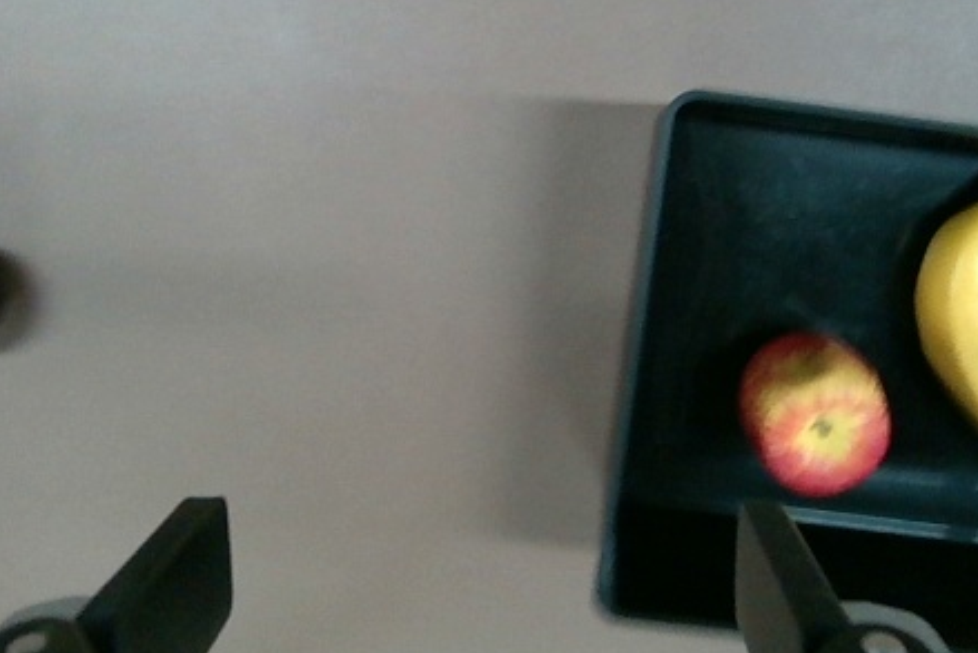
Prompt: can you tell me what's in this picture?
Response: a robot gripper is over a plain grey surface, with a dark tray on the right holding a red and yellow apple and part of a yellow object, plus a blurry dark thing at the left edge.

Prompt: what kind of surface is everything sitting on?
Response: a plain light grey surface

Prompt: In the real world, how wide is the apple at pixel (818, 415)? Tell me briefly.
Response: The apple at pixel (818, 415): about 68 millimeters.

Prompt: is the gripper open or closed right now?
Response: open

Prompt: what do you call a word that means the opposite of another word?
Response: it's called an antonym.

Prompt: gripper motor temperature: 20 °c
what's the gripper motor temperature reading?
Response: the gripper motor is at 20 °c.

